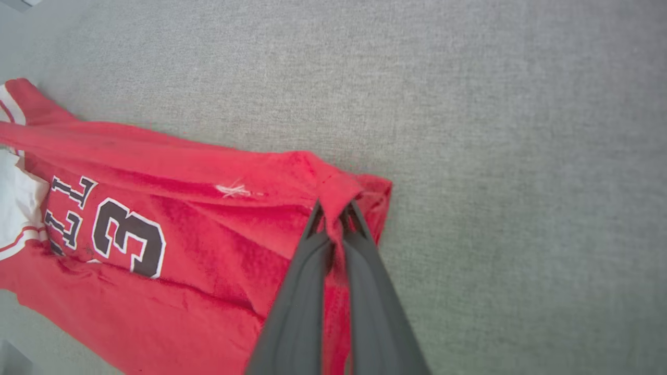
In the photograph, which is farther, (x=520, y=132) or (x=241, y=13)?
(x=241, y=13)

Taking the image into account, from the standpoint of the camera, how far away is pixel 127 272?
17.7cm

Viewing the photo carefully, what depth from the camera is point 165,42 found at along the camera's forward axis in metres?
0.22

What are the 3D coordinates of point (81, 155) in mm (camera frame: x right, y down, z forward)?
(-189, -21, 183)

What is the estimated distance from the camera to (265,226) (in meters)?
0.14

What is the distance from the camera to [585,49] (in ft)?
0.41

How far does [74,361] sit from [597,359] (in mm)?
354

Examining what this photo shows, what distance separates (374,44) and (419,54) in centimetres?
2.9

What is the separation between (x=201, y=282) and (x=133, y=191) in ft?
0.29

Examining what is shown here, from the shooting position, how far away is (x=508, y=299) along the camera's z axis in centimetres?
11.4

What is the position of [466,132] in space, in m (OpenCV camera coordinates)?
(0.069, -0.027, 0.131)

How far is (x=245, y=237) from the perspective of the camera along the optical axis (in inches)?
6.11

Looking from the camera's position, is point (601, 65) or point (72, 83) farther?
point (72, 83)

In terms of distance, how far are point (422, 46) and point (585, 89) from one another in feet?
0.28

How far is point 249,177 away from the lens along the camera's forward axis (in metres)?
0.14

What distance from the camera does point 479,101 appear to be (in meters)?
0.13

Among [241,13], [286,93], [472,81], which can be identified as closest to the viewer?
[472,81]

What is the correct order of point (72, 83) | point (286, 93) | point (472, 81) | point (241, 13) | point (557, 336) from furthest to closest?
point (72, 83)
point (241, 13)
point (286, 93)
point (472, 81)
point (557, 336)

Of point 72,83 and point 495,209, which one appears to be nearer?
point 495,209

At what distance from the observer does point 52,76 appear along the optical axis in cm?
27.3

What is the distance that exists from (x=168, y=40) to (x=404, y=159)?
229 mm

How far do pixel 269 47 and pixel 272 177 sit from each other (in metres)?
0.10

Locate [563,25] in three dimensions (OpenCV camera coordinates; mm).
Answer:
(124, -85, 129)
